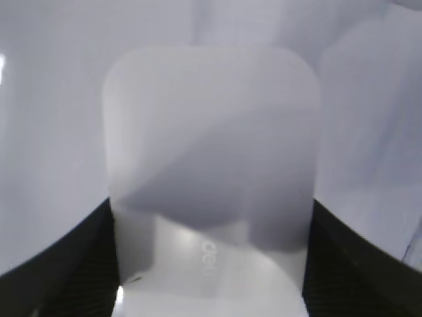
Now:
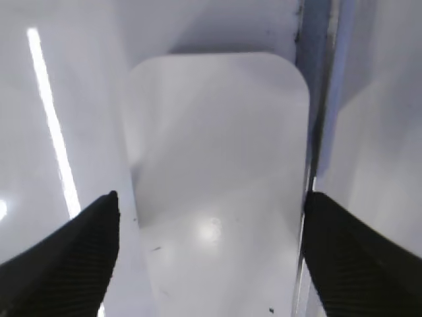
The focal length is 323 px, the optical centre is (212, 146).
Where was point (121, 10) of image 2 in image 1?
[338, 180]
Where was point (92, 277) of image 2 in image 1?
on the gripper
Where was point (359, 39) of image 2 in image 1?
out of view
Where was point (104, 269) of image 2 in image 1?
on the gripper
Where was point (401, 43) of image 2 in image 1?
out of view
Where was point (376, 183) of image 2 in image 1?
out of view
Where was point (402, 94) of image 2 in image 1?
out of view
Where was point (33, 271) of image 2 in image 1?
on the gripper
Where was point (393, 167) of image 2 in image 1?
out of view
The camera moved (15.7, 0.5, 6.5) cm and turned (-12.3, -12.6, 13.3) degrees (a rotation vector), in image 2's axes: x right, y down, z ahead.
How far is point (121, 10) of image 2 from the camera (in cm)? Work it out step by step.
Same point in image 1: (338, 180)
Lens distortion: small
Corrected for the turn = (338, 180) rotated by (12.3, 12.6, -13.3) degrees = (427, 67)
Parallax in x = 427 − 121 = 306 px
Pixels from centre = 427 − 212 = 215 px
Depth = (focal length × move right − pixels from centre × move ahead) / parallax = (323 × 15.7 − 215 × 6.5) / 306 = (5071.1 − 1397.5) / 306 = 3673.6 / 306 = 12.0 cm
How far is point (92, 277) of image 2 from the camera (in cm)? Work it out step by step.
Same point in image 1: it moves with the camera, so can't triangulate
Estimated depth ≈ 8.9 cm
